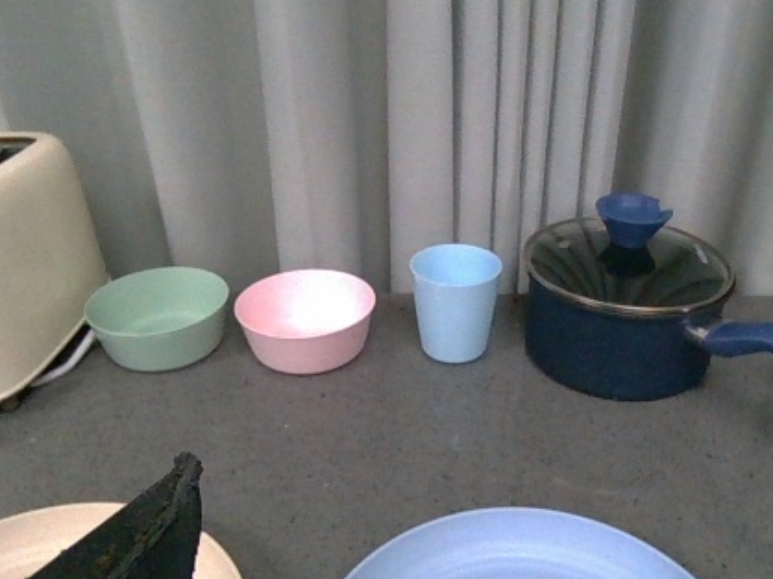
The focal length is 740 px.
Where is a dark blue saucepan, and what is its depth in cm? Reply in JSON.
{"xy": [629, 293], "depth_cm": 54.8}
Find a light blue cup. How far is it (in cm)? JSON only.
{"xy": [465, 315], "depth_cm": 59.0}
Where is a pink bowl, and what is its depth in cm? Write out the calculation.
Position in the image: (304, 320)
Edge pixels: (239, 322), (368, 322)
Size in pixels = 368 - 239 = 129 px
Actual size ≈ 11.1 cm
Distance = focal length × actual size / size in pixels = 740 × 11.1 / 129 = 63.7 cm
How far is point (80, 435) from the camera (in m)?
0.533
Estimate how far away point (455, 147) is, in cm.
65.5
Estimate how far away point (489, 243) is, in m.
0.693
